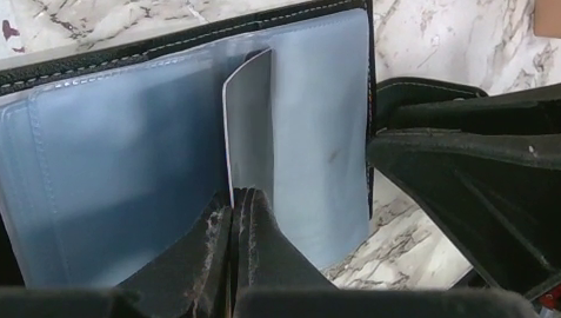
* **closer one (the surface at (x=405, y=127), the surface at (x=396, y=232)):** surface at (x=405, y=127)
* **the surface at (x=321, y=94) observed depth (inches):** 7
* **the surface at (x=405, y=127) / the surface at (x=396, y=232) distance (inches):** 3
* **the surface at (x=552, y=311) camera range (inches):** 7
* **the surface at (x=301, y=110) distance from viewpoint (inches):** 7
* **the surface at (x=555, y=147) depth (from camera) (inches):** 6
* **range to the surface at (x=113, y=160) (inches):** 5
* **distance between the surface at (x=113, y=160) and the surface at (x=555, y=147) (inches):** 5
